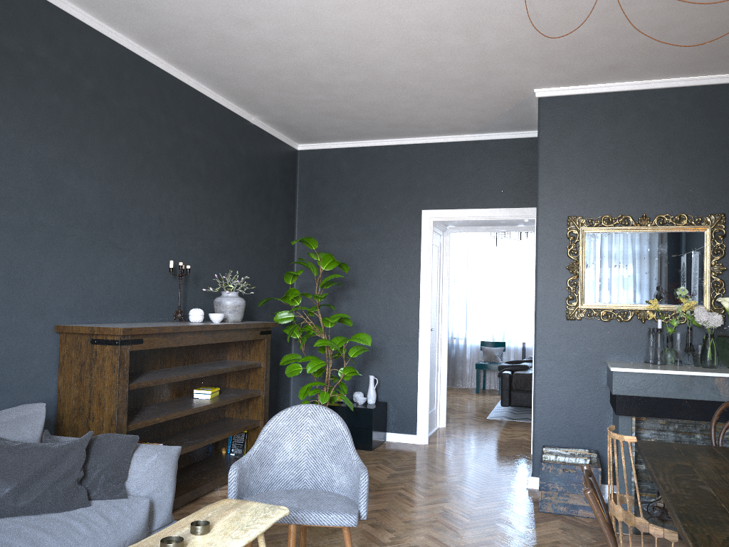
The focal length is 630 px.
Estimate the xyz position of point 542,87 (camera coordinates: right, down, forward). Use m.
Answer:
(1.35, -1.48, 4.76)

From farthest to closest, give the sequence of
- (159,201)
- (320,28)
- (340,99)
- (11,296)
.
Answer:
1. (340,99)
2. (159,201)
3. (320,28)
4. (11,296)

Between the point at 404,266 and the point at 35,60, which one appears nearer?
the point at 35,60

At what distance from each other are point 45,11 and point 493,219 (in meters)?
4.02

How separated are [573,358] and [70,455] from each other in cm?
342

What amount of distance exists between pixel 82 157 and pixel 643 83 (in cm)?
385

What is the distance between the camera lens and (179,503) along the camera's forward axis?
3.98 metres

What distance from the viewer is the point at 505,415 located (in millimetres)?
7868

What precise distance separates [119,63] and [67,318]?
1.66m

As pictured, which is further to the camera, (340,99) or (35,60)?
(340,99)

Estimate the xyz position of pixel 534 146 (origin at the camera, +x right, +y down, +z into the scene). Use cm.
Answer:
(159, -129, 593)

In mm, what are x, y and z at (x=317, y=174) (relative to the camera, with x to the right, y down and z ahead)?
(-487, -1134, 6588)

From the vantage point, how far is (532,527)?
151 inches

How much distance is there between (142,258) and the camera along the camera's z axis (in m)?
4.26

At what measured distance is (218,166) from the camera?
5164 millimetres

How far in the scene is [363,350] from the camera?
533 centimetres

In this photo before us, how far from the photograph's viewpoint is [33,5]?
11.1 feet

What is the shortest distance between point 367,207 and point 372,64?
2154mm

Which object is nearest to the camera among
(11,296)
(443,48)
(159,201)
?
(11,296)

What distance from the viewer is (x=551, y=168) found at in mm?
4771

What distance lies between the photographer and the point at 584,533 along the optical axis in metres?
3.77

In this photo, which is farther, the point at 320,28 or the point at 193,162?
the point at 193,162

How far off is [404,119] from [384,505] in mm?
3289
